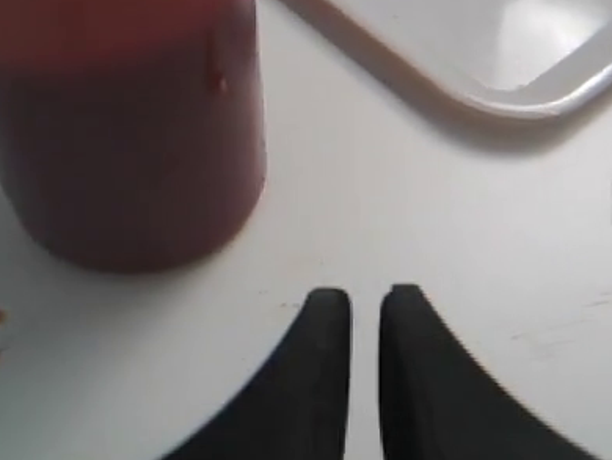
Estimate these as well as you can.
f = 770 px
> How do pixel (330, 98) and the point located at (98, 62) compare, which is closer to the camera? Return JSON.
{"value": "point located at (98, 62)"}
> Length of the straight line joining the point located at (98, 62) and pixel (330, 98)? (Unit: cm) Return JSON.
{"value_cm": 11.1}
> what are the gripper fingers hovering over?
they're over a white surface with a few faint marks on it.
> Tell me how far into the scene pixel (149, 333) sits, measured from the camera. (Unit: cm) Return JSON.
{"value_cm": 19.4}
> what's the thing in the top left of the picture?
it's a dark red, rounded object that looks like a cup or some other container.
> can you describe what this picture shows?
a close view of a white surface with a dark red rounded object at the top left, part of a shiny white tray-like item at the top right, and two dark gripper fingers coming in from the bottom.
